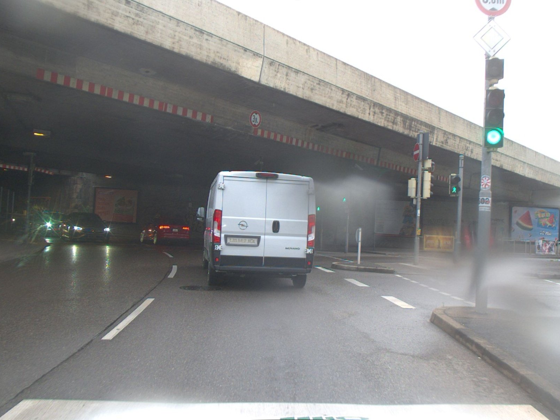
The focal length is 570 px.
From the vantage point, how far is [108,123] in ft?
68.4

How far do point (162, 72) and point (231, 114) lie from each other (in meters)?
3.57

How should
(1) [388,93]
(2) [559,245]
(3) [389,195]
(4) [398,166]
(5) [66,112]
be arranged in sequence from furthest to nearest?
(3) [389,195] → (2) [559,245] → (4) [398,166] → (1) [388,93] → (5) [66,112]

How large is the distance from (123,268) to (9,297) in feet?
16.2

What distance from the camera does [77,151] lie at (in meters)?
31.9

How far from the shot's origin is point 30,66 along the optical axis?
14563 mm

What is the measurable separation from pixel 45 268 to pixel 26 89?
541 centimetres

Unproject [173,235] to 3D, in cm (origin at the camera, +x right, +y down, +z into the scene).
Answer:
(-527, 122, 2827)

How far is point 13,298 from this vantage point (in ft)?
30.3

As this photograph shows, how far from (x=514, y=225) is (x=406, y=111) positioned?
24.0 meters

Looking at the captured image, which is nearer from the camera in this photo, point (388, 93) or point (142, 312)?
point (142, 312)

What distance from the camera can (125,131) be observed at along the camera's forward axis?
22.2 meters

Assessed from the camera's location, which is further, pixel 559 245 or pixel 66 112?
pixel 559 245

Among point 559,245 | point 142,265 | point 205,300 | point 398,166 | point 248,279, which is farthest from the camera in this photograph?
point 559,245

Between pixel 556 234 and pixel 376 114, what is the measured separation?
27666mm

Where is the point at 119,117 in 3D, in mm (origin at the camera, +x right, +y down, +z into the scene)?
(-5465, -3017, 19404)

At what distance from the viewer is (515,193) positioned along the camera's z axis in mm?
40896

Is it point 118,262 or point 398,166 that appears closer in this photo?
point 118,262

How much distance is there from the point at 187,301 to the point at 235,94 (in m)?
10.6

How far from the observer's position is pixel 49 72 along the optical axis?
14900mm

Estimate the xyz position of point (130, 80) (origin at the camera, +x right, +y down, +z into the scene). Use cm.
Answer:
(-438, -361, 1668)

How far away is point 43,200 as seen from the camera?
52.0m

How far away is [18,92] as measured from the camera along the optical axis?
54.1ft
